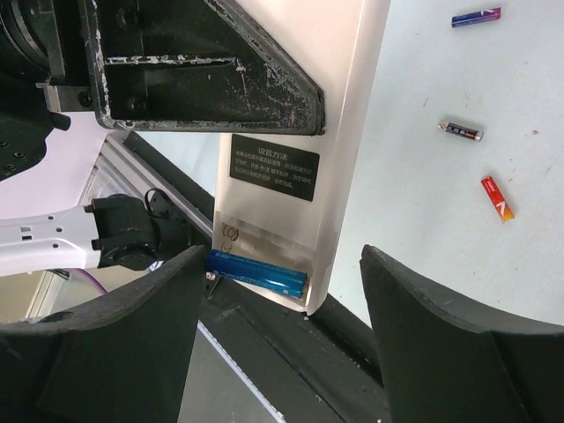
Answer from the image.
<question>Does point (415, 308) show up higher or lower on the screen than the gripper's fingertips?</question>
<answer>Lower.</answer>
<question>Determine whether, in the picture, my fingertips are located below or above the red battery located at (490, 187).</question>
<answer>Below.</answer>
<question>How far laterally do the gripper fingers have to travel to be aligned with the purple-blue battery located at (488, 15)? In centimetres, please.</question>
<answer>Right: 19.7 cm.</answer>
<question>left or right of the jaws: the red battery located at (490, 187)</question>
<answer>Right.</answer>
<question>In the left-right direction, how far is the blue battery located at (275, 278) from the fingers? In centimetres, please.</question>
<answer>Left: 0.3 cm.</answer>
